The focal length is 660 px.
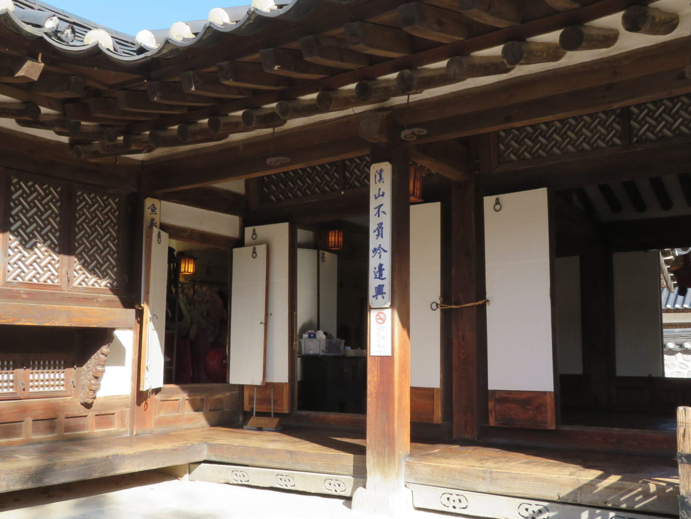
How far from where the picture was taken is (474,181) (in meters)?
6.41

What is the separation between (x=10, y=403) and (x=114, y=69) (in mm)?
3112

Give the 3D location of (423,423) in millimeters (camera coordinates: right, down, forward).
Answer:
(768, 1622, 6455)

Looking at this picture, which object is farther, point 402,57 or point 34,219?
point 34,219

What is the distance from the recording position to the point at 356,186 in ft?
23.4

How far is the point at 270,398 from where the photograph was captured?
7641 mm

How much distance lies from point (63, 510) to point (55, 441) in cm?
120

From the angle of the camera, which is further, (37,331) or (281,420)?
(281,420)

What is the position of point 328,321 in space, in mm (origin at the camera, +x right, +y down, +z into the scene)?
(-223, 808, 8538)

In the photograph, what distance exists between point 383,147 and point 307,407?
4.08 m

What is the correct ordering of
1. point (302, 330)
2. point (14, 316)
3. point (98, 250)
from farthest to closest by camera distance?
point (302, 330)
point (98, 250)
point (14, 316)

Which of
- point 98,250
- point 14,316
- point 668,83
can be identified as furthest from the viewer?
point 98,250

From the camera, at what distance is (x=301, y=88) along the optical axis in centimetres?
501

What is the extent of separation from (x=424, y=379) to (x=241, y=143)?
291cm

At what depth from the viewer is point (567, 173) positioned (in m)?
6.01

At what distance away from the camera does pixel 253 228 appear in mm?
8036

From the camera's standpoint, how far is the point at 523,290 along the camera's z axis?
6.02 meters

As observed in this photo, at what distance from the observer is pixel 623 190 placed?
885 cm

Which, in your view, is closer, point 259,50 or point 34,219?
point 259,50

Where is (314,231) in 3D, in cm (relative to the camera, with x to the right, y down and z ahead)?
(-39, -35, 839)

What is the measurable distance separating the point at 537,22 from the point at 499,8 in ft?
1.28

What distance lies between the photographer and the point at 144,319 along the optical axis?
6832mm

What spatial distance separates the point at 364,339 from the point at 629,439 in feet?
21.8
